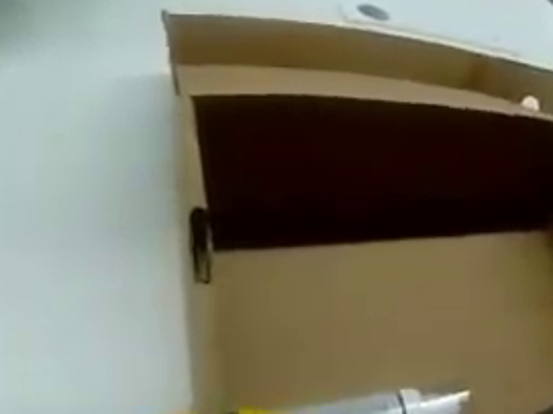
Depth estimate for the spot at pixel column 384, row 333, please.
a: 33.1 centimeters
b: 22.2 centimeters
c: 49.5 centimeters
d: 73.8 centimeters
b
how far away is the spot at pixel column 21, row 39 from the camera in this shot
a: 15.5 centimeters
b: 74.0 centimeters
c: 33.8 centimeters
c
Of the spot at pixel column 164, row 68 and the spot at pixel column 396, row 298, is the latter farther from the camera?
a: No
b: Yes
a
